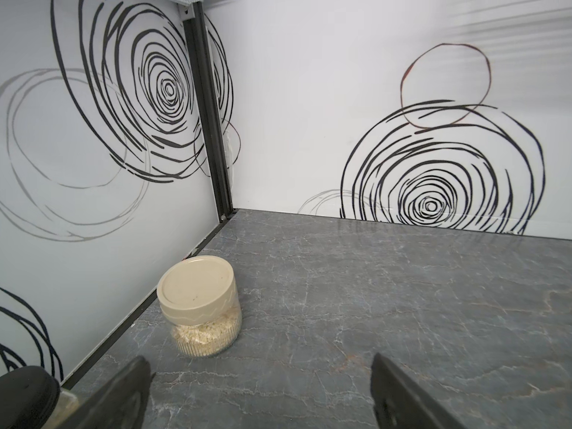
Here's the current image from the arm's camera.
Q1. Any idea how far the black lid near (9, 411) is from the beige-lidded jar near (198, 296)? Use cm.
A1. Roughly 13.4 cm in a straight line.

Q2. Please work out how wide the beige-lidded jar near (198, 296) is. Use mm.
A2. I'd put it at 74 mm.

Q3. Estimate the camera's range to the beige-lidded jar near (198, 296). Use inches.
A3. 9.5 in or so.

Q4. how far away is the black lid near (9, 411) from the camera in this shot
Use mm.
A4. 133 mm from the camera.

